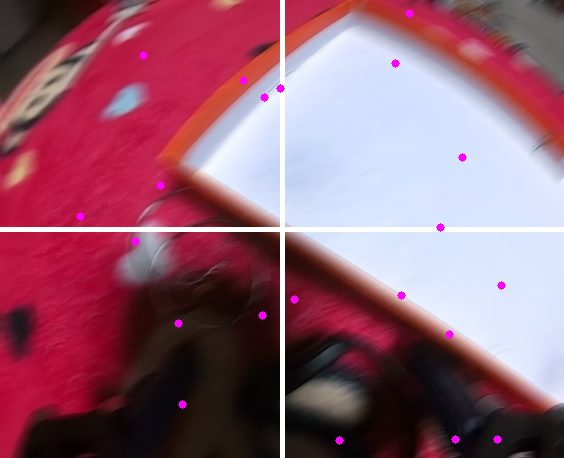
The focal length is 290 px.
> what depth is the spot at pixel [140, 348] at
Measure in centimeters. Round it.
11 cm
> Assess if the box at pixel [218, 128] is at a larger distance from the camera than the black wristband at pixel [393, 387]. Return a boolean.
true
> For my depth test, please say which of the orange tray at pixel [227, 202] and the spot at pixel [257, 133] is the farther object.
the spot at pixel [257, 133]
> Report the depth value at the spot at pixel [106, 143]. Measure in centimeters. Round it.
15 cm
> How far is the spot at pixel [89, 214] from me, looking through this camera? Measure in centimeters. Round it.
13 cm
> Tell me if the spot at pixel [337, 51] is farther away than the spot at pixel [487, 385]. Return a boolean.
true
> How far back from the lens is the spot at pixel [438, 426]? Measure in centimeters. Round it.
7 cm
